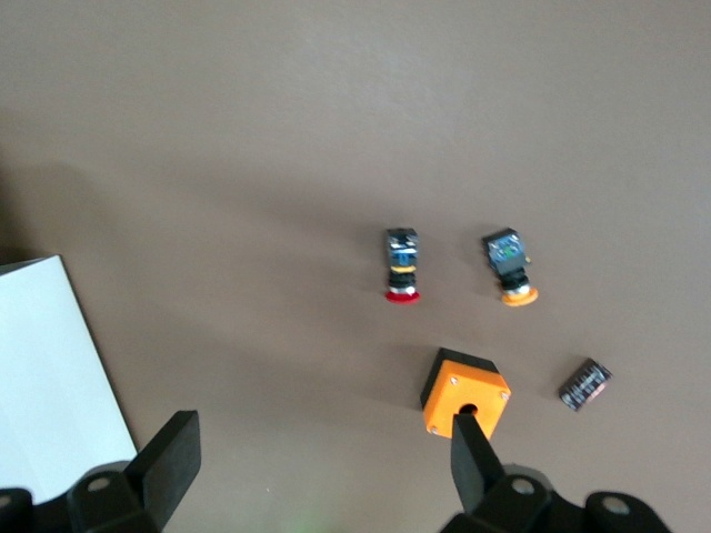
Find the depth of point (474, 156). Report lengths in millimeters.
450 mm, roughly.
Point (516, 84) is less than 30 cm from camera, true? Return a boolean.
False
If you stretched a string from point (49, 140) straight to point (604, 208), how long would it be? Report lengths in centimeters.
About 59.7 cm.
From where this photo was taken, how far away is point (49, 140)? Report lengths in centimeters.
44.5 cm.
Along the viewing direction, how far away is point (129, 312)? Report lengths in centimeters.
Maybe 50.5 cm.
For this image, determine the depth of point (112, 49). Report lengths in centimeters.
Around 41.9 cm.
